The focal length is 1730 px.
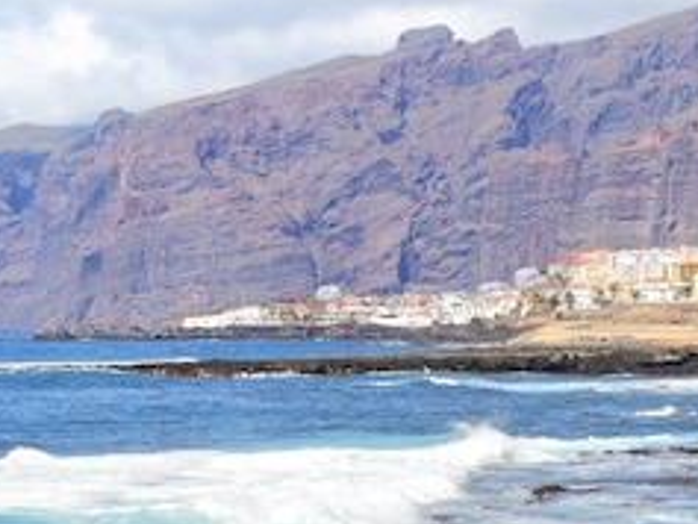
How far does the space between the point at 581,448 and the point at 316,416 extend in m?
25.1

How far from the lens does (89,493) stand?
39.2m

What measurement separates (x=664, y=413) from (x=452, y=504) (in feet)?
119

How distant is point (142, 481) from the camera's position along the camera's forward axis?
42351 millimetres

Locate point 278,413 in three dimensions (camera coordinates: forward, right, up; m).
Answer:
(78.49, -3.20, -6.87)

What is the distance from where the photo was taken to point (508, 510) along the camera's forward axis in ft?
115

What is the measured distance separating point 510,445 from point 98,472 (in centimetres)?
1349

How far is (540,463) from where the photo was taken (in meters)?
47.3

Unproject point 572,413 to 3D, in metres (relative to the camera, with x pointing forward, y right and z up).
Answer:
(73.75, 9.56, -6.48)

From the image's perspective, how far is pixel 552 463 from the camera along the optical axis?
1858 inches

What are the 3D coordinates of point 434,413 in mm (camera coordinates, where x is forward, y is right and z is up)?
(76737, 3793, -6728)

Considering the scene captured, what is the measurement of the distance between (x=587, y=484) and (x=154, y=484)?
10.3 metres

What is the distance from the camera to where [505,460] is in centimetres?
4825

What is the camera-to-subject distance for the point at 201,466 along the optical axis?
46.9 m

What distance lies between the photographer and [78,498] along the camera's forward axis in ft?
124

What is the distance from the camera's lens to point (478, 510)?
35.3 m
